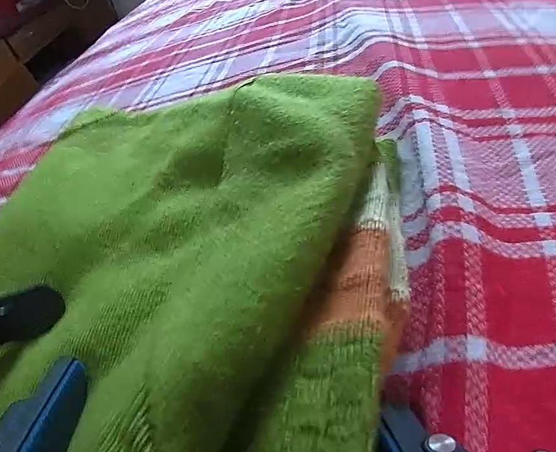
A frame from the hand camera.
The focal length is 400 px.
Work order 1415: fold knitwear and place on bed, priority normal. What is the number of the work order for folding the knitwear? Work order 1415
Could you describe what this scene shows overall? A green knitted item with orange and cream bands sits on a red and white plaid cloth. Dark gripper parts show along the left and bottom edges, and something dark brown is visible in the top left corner.
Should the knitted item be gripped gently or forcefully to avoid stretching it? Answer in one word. Gently
Would you say the sweater located at 177,253 is behind the point at 393,445, depth-wise, from the camera's view? Yes or no? yes
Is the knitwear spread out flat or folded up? Folded up
Find the distance between the point at 339,72 and the camera. I need it in inches. 9.5 in from the camera.
How far is the sweater located at 177,253 to the point at 393,445 (inches)? Estimated: 3.4 in.
